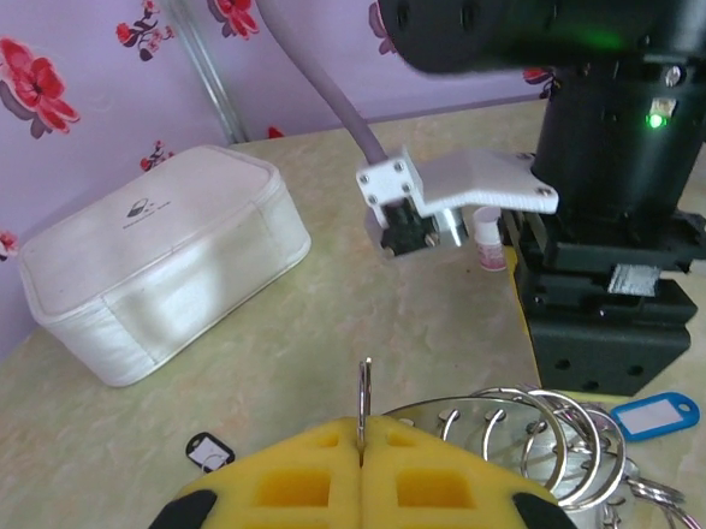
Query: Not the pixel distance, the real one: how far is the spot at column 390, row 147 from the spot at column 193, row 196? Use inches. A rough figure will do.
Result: Close to 11in.
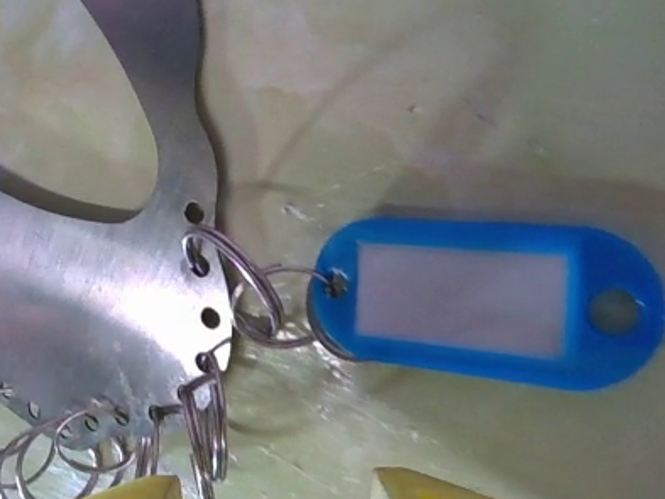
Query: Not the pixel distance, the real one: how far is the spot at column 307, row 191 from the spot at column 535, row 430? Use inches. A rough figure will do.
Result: Close to 2in.
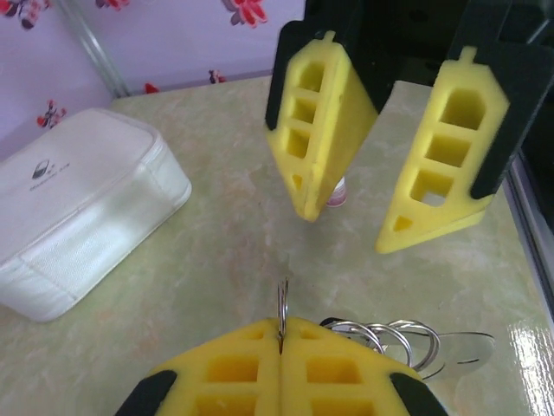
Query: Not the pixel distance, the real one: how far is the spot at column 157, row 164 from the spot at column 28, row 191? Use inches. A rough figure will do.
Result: Close to 6in.
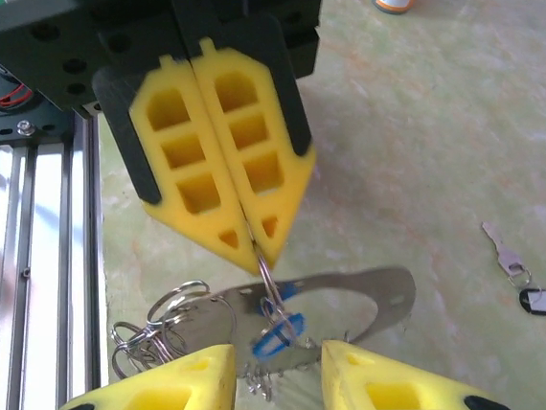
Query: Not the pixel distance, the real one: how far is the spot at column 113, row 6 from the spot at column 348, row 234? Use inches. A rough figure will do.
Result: Close to 10in.
